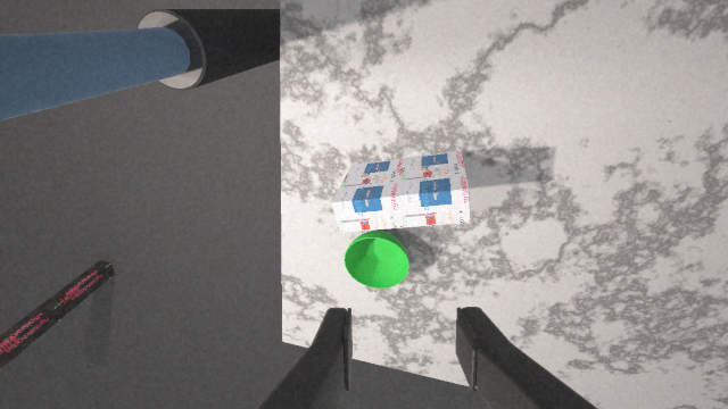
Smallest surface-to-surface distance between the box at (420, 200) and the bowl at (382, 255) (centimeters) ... 4.7
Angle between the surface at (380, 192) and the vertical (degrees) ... 1
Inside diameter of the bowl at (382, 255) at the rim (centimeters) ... 8.9
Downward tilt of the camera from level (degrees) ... 58
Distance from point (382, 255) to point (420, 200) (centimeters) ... 18.9
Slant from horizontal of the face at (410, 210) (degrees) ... 0
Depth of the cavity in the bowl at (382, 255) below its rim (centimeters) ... 4.2
